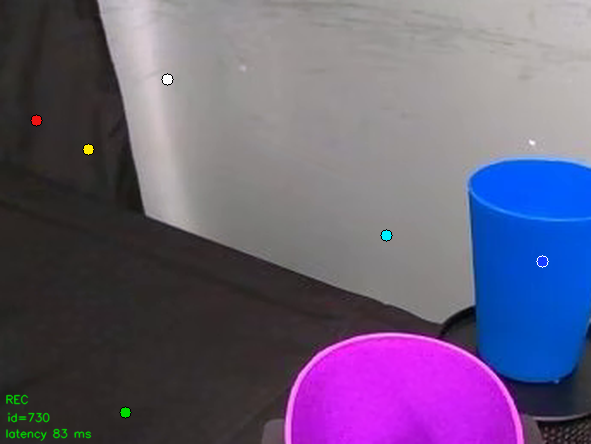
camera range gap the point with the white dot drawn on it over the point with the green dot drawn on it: 614 mm.
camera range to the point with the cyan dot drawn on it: 886 mm.
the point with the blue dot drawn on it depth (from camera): 249 mm.
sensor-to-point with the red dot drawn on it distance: 941 mm.
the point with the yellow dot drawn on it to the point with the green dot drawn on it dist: 630 mm.
